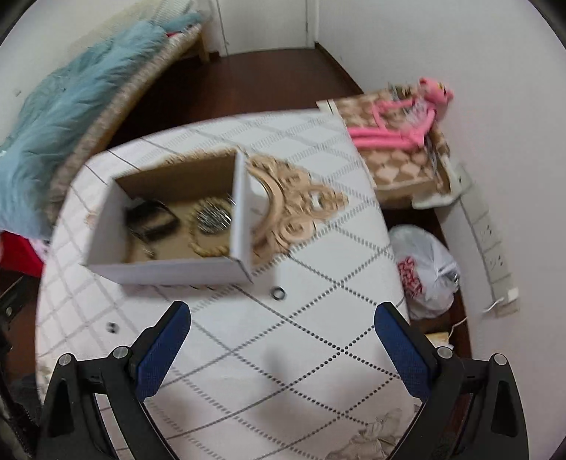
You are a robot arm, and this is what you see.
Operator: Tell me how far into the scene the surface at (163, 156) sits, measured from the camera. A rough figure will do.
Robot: 33 centimeters
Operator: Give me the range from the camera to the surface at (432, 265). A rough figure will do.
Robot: 50 centimeters
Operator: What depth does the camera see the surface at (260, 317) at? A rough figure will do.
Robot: 21 centimeters
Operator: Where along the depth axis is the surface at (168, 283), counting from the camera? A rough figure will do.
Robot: 22 centimeters
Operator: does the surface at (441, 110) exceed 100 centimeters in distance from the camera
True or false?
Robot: false
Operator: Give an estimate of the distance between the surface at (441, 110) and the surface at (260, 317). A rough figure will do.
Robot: 77 centimeters
